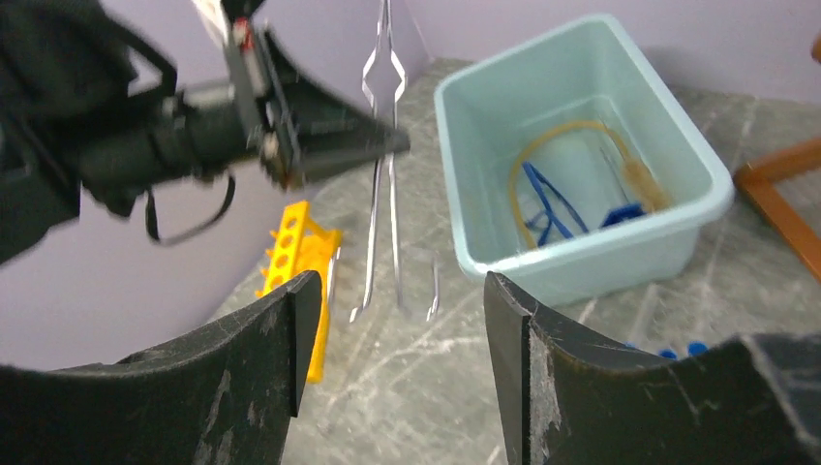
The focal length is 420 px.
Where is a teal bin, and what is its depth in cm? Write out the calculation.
Pixel: (577, 75)
Edge pixels: (519, 46), (623, 287)
Apparent size = sqrt((623 - 519)^2 + (287 - 46)^2) = 262 px
Real size: about 29.2 cm
Distance from the camera = focal length * real size / apparent size = 420 * 29.2 / 262 = 46.8 cm
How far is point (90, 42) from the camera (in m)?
0.225
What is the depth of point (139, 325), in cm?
64.6
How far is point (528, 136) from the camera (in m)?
0.573
